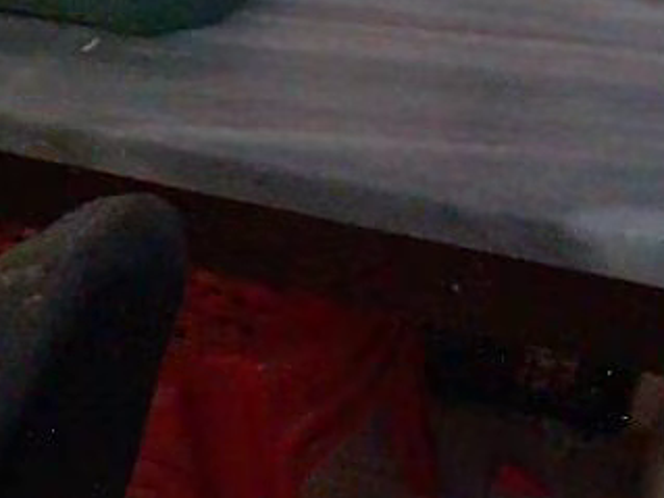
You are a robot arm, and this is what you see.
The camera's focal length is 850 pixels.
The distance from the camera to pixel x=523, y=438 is 90 centimetres.
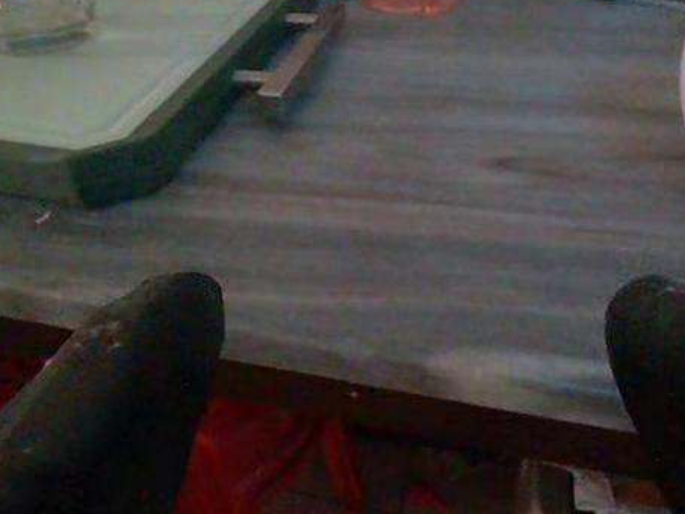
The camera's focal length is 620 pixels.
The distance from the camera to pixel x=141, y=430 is 7 centimetres.
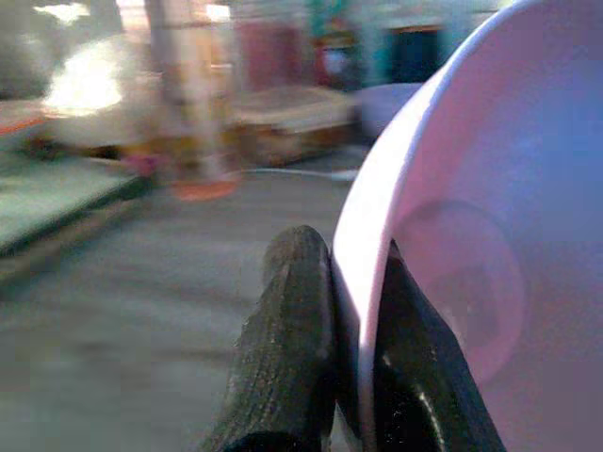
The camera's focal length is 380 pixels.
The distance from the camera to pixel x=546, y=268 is 14 centimetres.
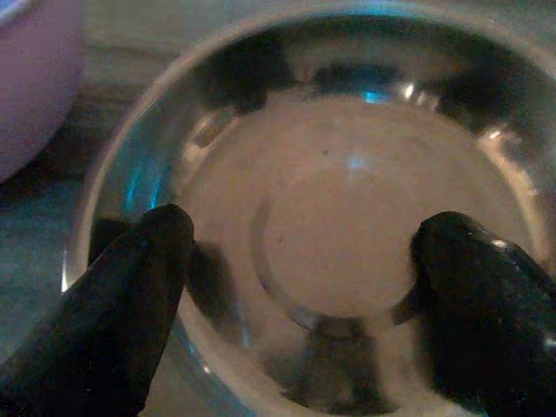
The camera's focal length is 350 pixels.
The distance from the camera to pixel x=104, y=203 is 9 centimetres.
